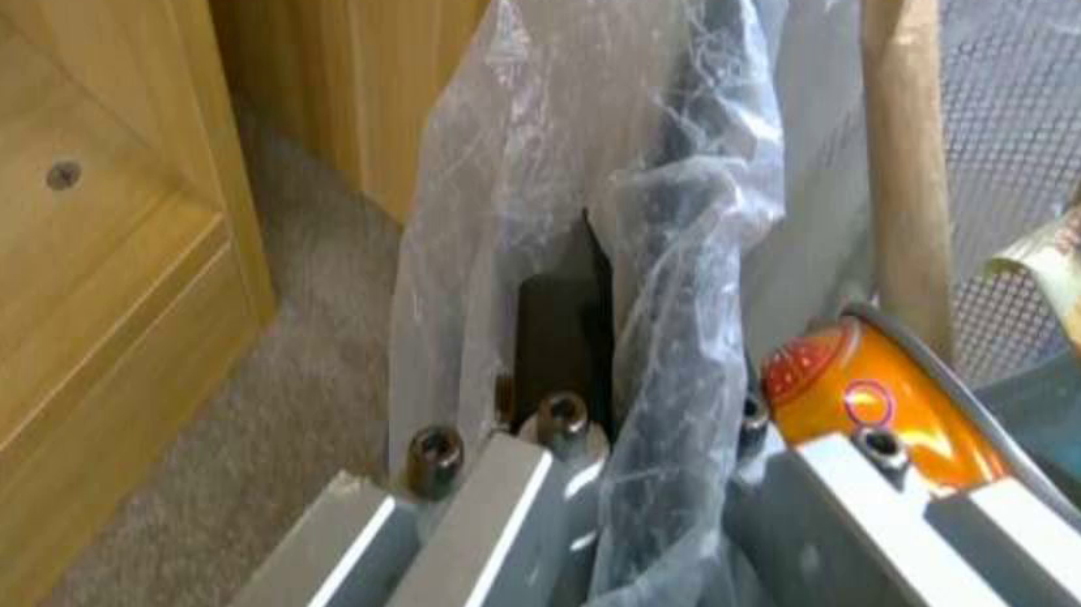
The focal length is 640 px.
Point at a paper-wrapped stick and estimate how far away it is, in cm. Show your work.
Position in the image: (906, 122)
Opposite edges: (864, 79), (938, 76)
Size in the image = √((938 - 864)² + (79 - 76)²) = 74 px
Real size ≈ 1.7 cm
Distance = focal length × real size / size in the image = 640 × 1.7 / 74 = 14.7 cm
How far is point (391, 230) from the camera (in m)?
0.445
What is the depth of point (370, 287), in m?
0.424
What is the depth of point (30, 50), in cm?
36.7
